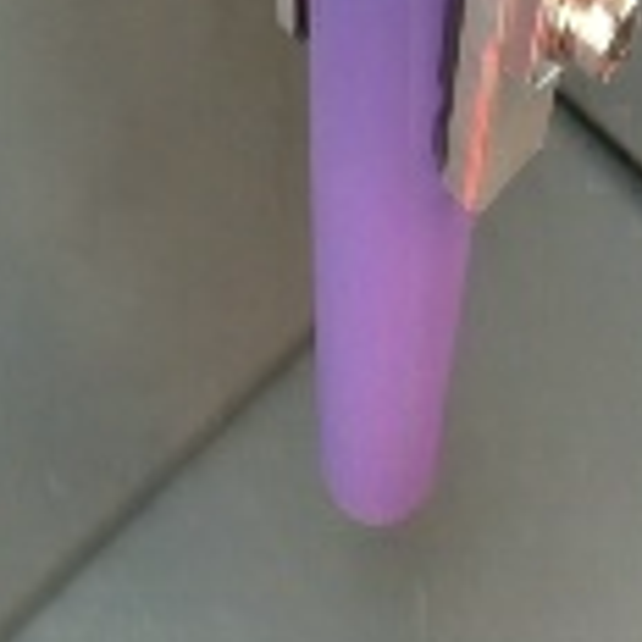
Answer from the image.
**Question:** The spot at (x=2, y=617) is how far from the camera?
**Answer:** approximately 310 millimeters

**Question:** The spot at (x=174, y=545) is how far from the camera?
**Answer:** approximately 329 millimeters

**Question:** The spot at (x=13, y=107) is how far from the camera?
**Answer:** approximately 293 millimeters

